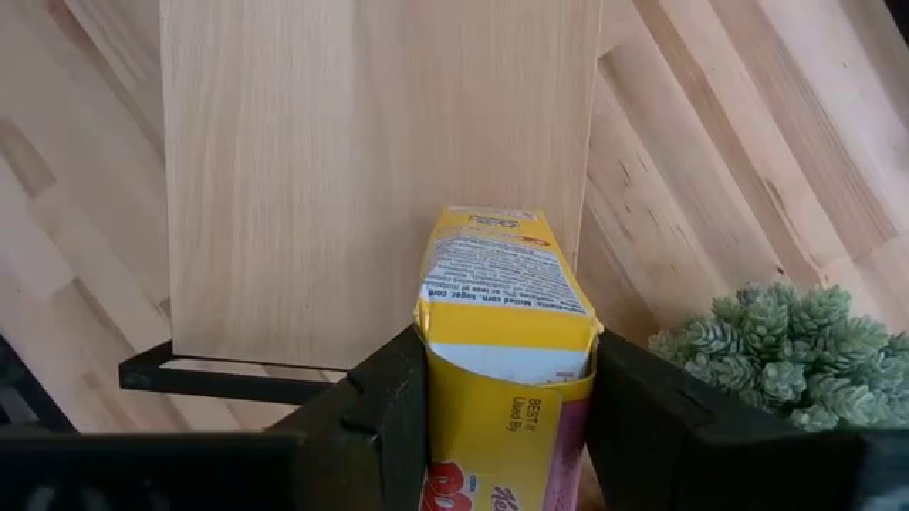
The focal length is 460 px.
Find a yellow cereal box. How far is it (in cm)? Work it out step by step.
Location: (509, 327)
Edge pixels: (428, 359), (590, 359)
Span in pixels = 590 − 428 = 162 px
True span ≈ 3.1 cm
Distance from the camera = focal length × true span / span in pixels = 460 × 3.1 / 162 = 8.8 cm
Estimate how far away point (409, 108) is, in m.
0.21
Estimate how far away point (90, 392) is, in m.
0.41
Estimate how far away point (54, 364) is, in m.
0.40
